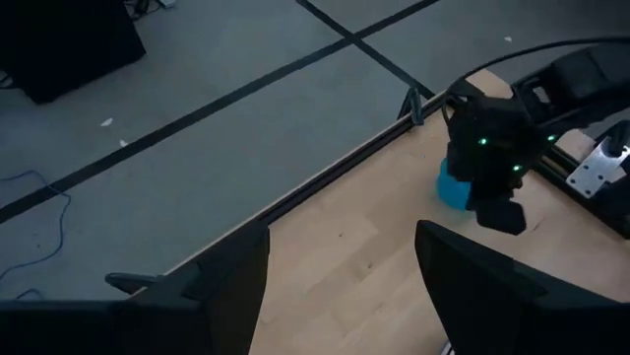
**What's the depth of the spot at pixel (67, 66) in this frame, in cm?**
Roughly 152.3cm.

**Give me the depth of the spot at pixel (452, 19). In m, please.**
2.290m.

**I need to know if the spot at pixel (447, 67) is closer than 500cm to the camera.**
yes

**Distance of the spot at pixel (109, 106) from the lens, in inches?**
Depth: 62.7in.

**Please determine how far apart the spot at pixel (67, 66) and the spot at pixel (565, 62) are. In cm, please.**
Roughly 193.8cm in a straight line.

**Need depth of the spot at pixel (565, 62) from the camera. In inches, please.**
The depth is 13.9in.

